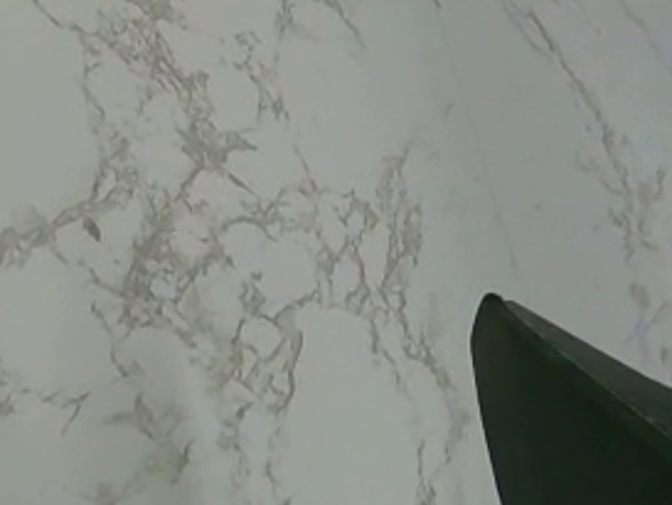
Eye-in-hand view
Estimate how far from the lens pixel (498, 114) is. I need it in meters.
0.481 m
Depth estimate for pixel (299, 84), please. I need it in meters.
0.407 m
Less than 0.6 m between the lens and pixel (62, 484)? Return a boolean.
True
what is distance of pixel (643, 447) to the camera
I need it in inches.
4.0 in
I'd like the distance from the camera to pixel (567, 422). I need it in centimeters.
12.0 cm
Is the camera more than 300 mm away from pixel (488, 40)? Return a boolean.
True
